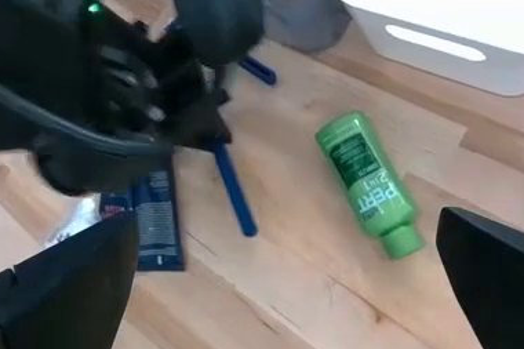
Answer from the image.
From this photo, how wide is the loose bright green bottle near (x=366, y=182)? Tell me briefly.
0.034 meters or so.
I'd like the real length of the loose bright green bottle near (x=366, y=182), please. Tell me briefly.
0.098 meters, roughly.
